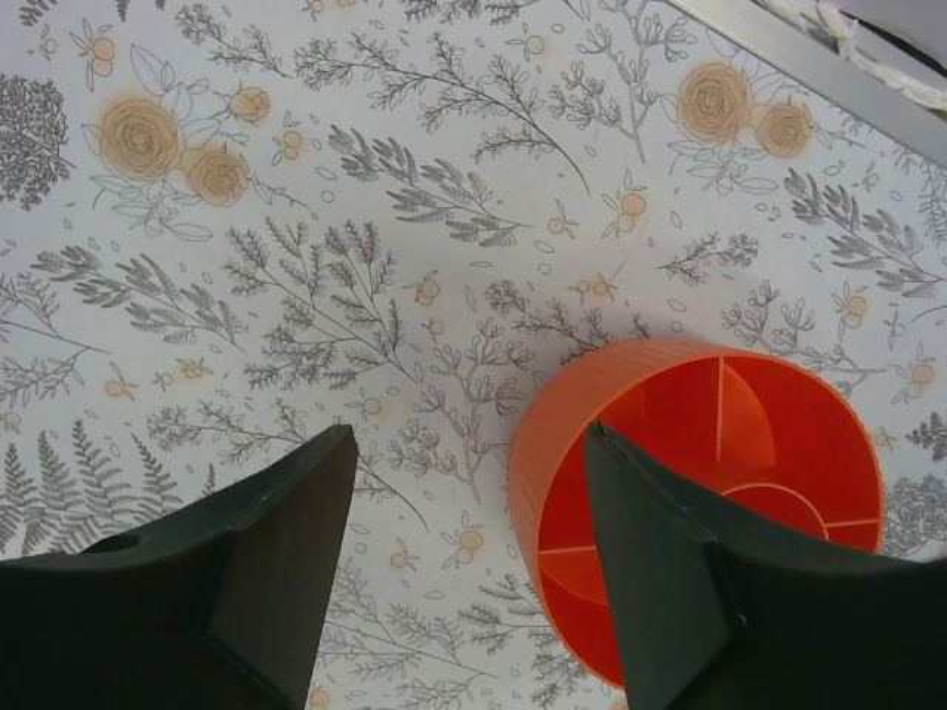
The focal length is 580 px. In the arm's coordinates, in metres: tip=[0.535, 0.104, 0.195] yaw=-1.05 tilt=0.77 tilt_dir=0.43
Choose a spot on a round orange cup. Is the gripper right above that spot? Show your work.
Round orange cup: at (747, 425)
Going straight down, the gripper lands at: (445, 366)
Gap right in the image ≈ 0.157 m
Gap up in the image ≈ -0.030 m
Image right, in the arm's axes = (cos(yaw), sin(yaw)) = (cos(-1.05), sin(-1.05)) = (0.498, -0.867)
Image up, in the arm's axes = (-sin(yaw), cos(yaw)) = (0.867, 0.498)
Move = gap right · image right + gap up · image up = 0.157 · (0.498, -0.867) + (-0.030) · (0.867, 0.498) = (0.052, -0.151) m
Goal = tip + move = (0.535, 0.104) + (0.052, -0.151) = (0.587, -0.047) m
Distance to move = √(0.052² + (-0.151)²) = 0.160 m
Lined up (within 0.02 m)? 0.160 ≥ 0.02, so no
